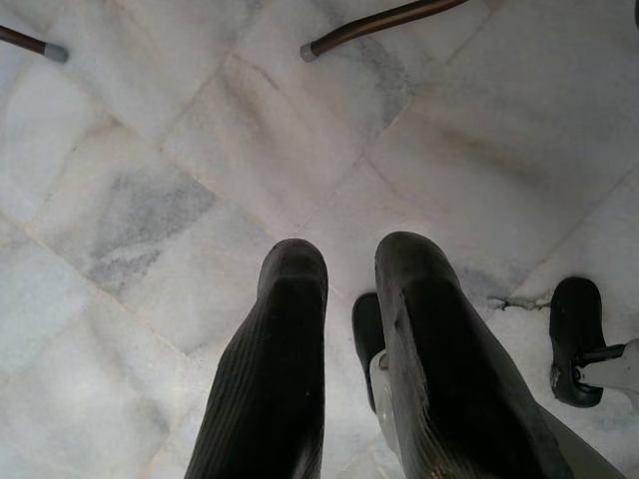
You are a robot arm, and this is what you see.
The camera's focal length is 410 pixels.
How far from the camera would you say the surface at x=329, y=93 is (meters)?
Maybe 0.654 m.
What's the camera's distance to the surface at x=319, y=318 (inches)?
Looks like 3.0 in.
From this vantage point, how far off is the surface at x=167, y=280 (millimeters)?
Maybe 678 mm.
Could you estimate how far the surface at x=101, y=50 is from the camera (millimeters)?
Roughly 682 mm from the viewpoint.
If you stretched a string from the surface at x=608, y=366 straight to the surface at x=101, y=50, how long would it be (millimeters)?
About 892 mm apart.
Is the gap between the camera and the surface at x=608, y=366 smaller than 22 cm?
No
